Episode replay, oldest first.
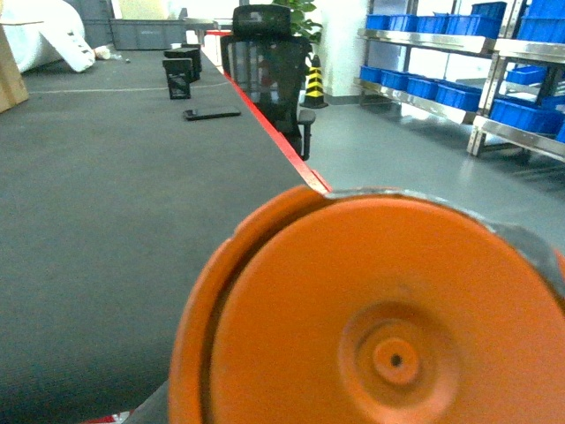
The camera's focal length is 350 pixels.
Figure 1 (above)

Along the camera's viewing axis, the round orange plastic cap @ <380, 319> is 0.071 metres out.
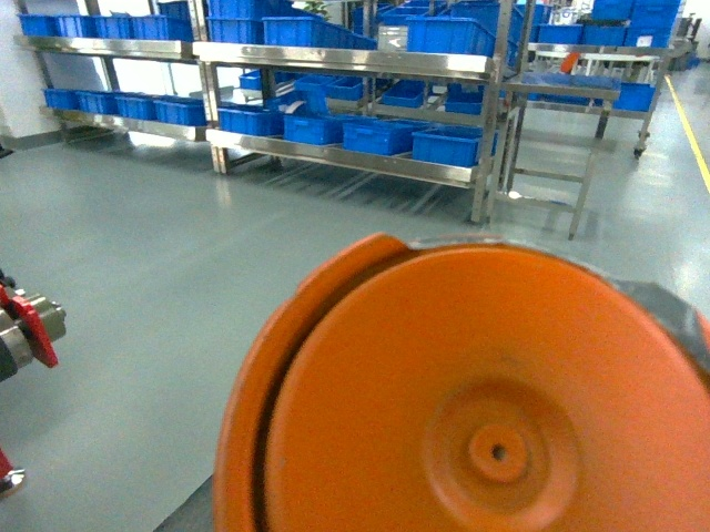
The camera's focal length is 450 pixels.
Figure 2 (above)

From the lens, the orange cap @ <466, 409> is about 0.110 metres away.
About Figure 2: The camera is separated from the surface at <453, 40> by 2.147 metres.
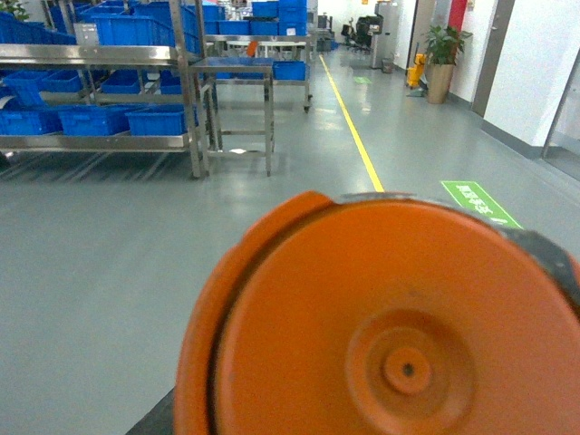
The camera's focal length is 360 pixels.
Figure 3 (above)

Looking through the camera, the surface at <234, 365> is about 0.071 metres away.
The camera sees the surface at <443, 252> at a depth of 0.079 metres.
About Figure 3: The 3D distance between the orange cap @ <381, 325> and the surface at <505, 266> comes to 0.028 metres.
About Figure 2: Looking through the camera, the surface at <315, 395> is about 0.105 metres away.
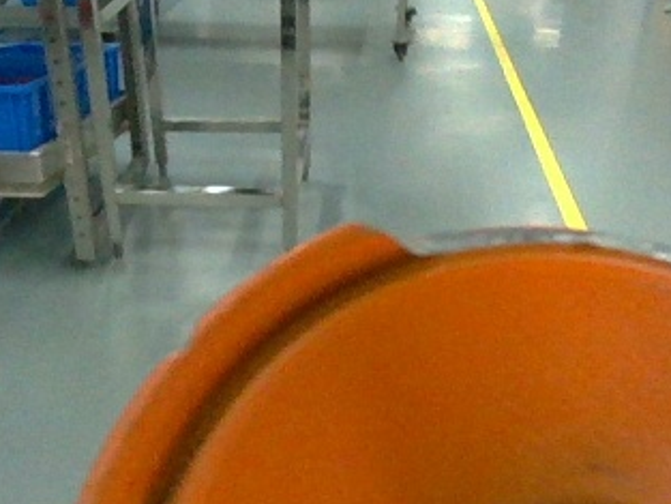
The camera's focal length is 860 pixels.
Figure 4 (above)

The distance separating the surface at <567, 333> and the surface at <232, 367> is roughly 0.032 metres.
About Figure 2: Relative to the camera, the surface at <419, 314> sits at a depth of 0.114 metres.
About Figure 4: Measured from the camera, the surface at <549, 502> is 0.078 metres away.
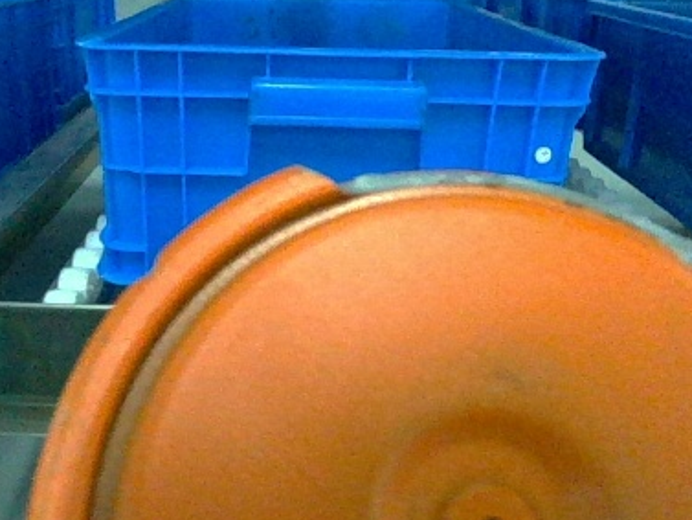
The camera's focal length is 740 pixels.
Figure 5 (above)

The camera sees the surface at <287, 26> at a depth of 0.815 metres.
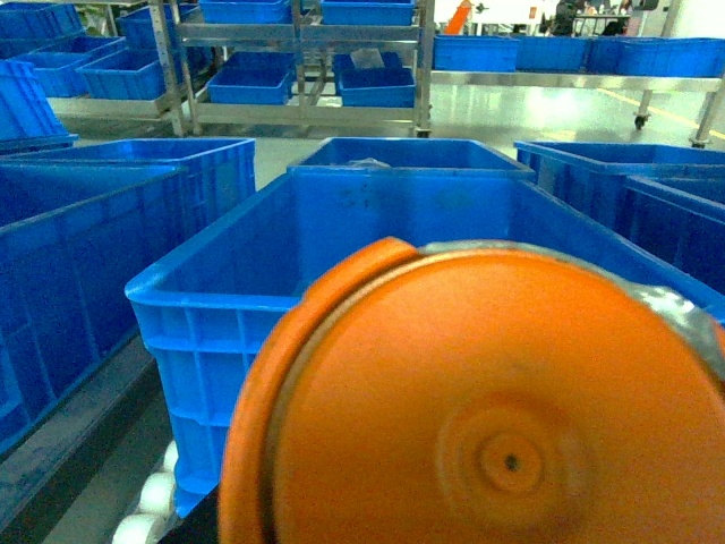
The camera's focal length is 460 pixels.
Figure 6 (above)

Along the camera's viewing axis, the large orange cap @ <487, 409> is 0.071 metres out.
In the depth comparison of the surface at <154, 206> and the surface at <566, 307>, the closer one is the surface at <566, 307>.
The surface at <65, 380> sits 0.403 metres from the camera.
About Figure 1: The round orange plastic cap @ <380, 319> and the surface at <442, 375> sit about 0.015 metres from each other.
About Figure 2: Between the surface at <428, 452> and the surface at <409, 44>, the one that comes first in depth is the surface at <428, 452>.
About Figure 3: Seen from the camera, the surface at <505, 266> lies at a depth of 0.075 metres.
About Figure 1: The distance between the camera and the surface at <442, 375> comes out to 0.066 metres.
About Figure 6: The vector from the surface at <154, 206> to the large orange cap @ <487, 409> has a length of 0.582 metres.
